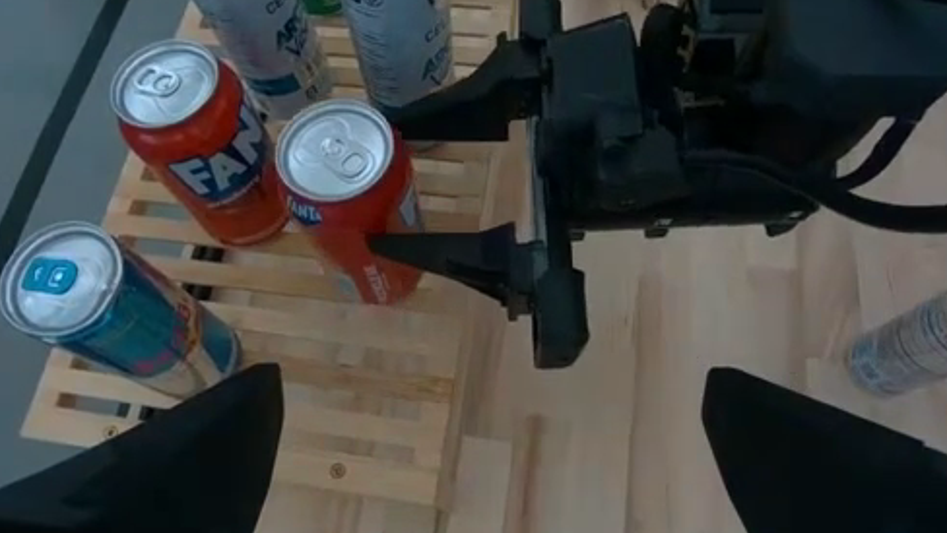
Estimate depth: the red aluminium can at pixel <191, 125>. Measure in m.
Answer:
From the lens, the red aluminium can at pixel <191, 125> is about 0.299 m away.
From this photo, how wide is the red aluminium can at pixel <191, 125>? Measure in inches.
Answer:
Edge to edge, the red aluminium can at pixel <191, 125> spans 2.4 in.
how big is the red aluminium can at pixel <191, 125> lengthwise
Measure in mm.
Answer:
Along its longest axis, the red aluminium can at pixel <191, 125> measures 124 mm.
